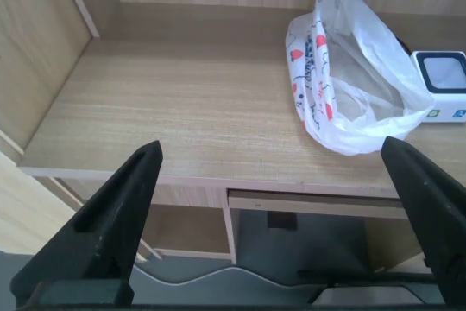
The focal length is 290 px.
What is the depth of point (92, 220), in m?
0.09
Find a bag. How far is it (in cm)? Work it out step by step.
Pixel: (363, 99)
Edge pixels: (296, 105), (401, 46)
Apparent size = sqrt((401 - 296)^2 + (105 - 46)^2) = 120 px
Actual size: about 20.0 cm
Depth = focal length * actual size / apparent size = 290 * 20.0 / 120 = 48.3 cm
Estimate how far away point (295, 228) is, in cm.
105.0
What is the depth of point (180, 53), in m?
0.55
